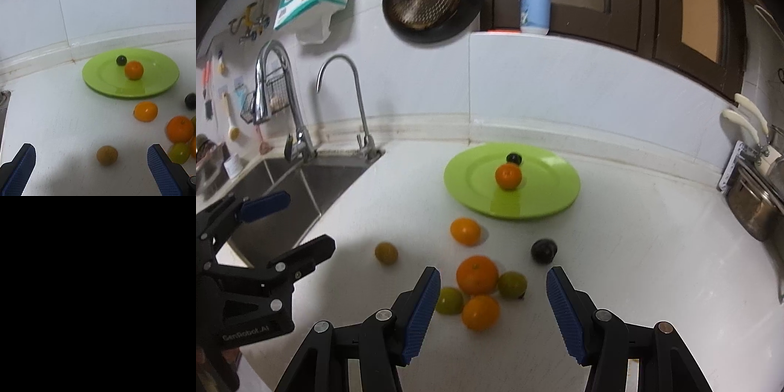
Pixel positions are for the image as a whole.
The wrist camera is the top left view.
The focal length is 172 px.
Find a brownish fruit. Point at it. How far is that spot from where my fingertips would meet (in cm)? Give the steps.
Where the fingertips would meet: at (91, 144), depth ≈ 13.1 cm
Brownish fruit: at (106, 154), depth ≈ 20.5 cm
Ahead = object depth - fingertip depth = 20.5 - 13.1 = 7.4 cm
Right of the fingertips ≈ 1.9 cm
Down from the fingertips ≈ 3.3 cm
Distance = sqrt(ahead^2 + right^2 + down^2) = sqrt(7.4^2 + 1.9^2 + 3.3^2) = 8.3 cm
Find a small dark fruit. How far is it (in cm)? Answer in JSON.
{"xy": [121, 60], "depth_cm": 39.9}
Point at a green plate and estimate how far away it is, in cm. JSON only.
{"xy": [163, 78], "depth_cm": 33.5}
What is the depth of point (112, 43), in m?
0.480
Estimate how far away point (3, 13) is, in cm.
36.2
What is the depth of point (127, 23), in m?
0.468
